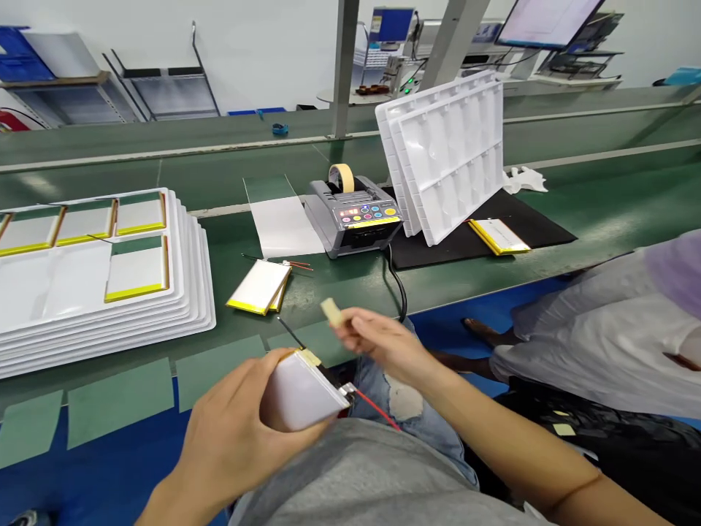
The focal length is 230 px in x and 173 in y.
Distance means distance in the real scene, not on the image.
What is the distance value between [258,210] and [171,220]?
221 mm

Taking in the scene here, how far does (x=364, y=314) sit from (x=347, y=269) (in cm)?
20.4

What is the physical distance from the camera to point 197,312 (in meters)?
0.295

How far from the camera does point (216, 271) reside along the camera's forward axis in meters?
0.398

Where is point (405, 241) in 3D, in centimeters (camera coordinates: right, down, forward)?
(11.0, -5.9, 49.7)

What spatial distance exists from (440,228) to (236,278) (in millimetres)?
426

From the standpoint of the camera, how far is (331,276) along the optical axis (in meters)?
0.432

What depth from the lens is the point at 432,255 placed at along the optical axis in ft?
1.626

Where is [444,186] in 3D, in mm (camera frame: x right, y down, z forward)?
(179, -198, 479)

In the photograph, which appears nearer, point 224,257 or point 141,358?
point 141,358

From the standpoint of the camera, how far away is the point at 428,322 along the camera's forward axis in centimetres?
121.3

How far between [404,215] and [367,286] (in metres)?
0.195

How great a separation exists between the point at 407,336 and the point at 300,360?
11.1 centimetres

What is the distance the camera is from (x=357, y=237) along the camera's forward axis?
1.256 feet

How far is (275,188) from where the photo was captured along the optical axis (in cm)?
59.4

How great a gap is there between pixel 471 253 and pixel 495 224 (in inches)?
4.49

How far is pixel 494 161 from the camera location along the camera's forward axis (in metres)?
0.623

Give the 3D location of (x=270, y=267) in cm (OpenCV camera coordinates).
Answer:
(-14.1, 0.9, 38.1)

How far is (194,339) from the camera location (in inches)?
12.57
